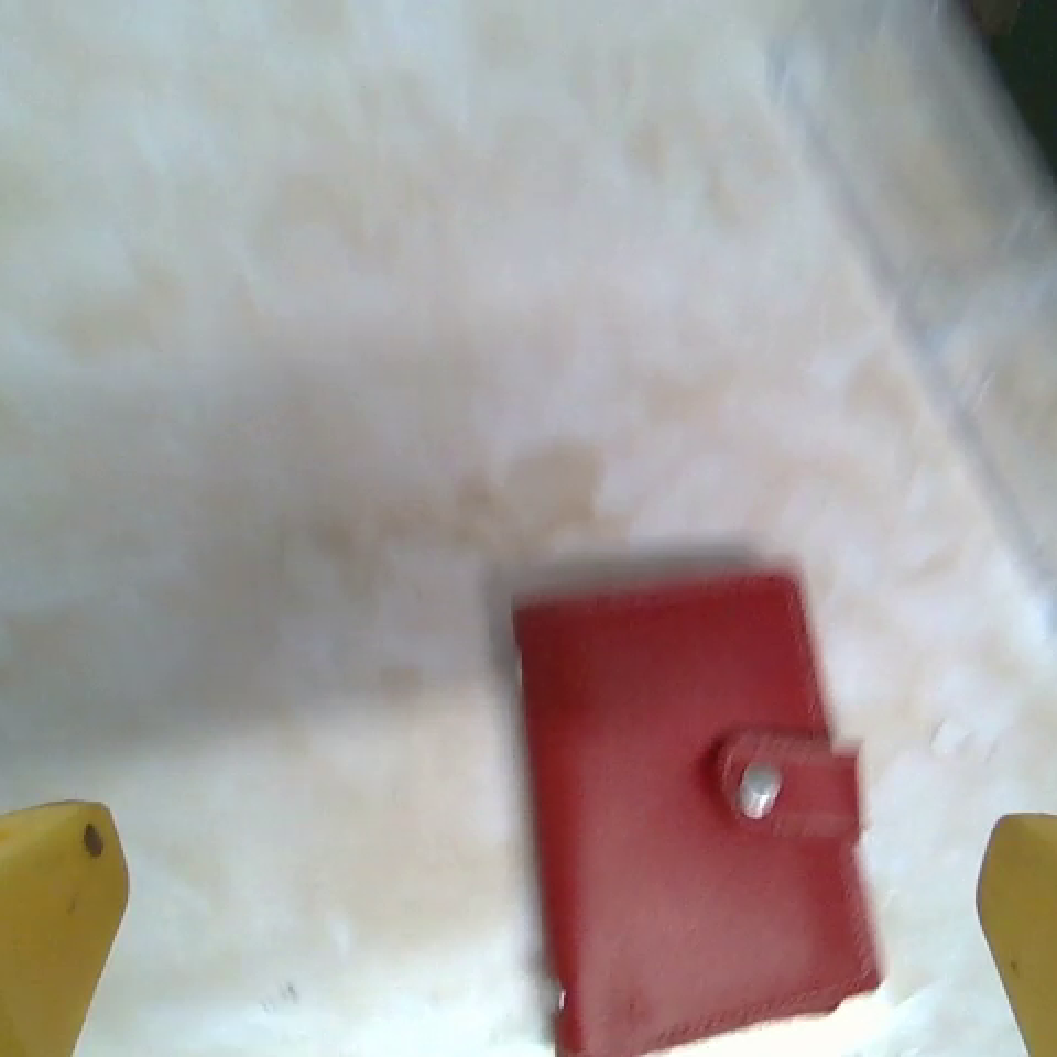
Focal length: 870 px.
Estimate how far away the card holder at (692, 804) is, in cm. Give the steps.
Actual size ≈ 7.8 cm
Edge pixels: (534, 829), (856, 794)
Size in pixels = √((856 − 534)² + (829 − 794)²) = 324 px
Depth = focal length × actual size ÷ size in pixels = 870 × 7.8 ÷ 324 = 20.9 cm
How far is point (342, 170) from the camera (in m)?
0.23
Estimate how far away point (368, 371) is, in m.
0.22
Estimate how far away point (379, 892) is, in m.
0.20
